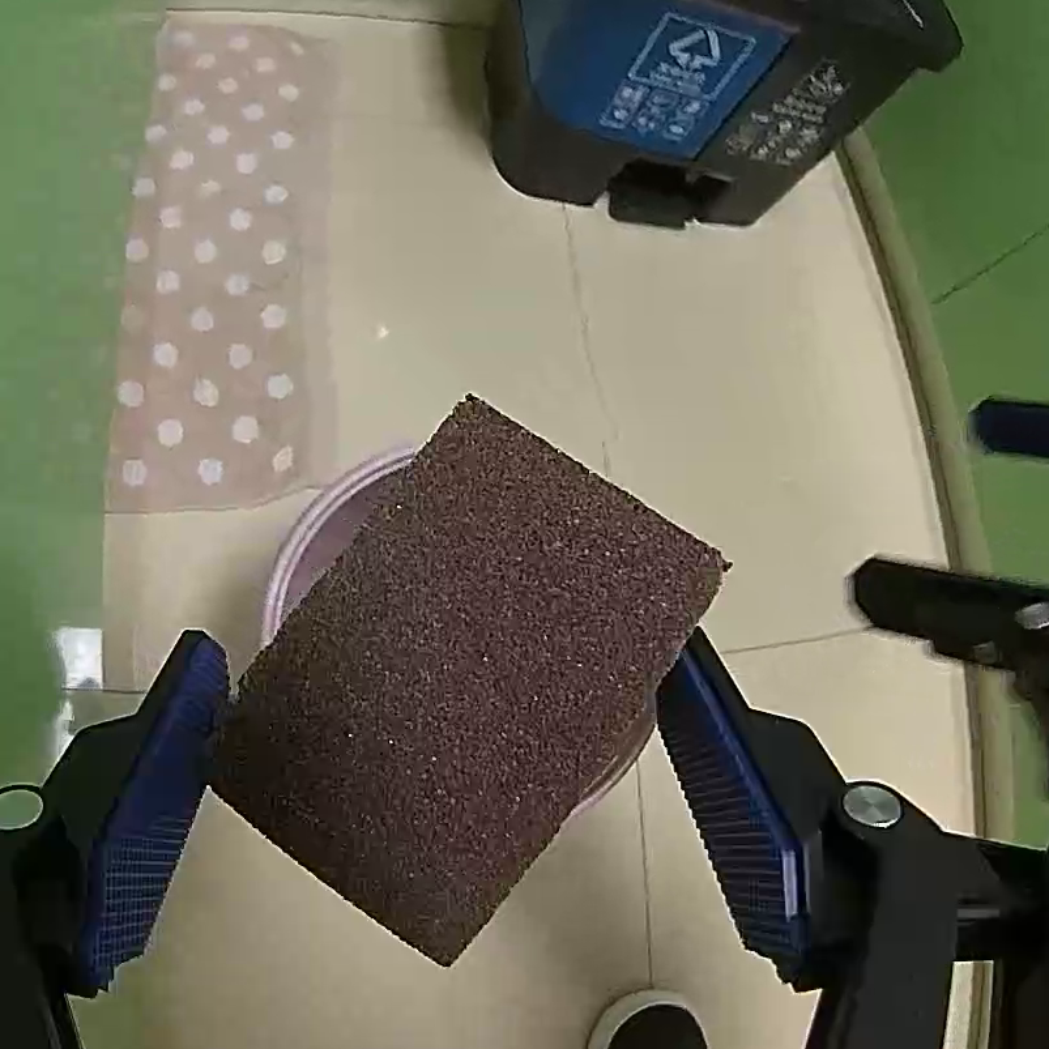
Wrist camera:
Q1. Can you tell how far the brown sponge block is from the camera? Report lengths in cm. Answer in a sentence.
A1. I'd say 10.6 cm.

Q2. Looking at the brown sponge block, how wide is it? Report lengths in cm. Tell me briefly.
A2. roughly 4.7 cm

